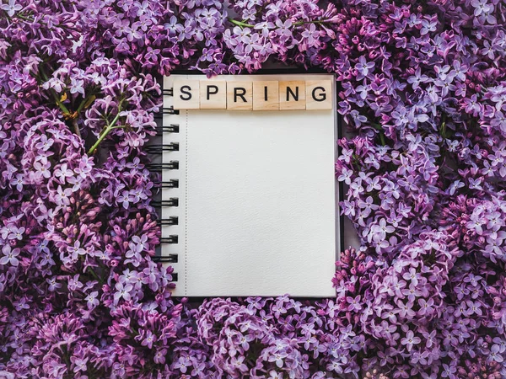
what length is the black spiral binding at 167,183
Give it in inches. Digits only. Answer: 5.1
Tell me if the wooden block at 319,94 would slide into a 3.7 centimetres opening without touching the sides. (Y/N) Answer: Y
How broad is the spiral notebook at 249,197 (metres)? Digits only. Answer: 0.119
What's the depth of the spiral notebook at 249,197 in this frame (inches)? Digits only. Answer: 17.9
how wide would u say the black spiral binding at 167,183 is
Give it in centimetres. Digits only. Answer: 1.5
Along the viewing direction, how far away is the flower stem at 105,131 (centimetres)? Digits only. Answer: 43.9
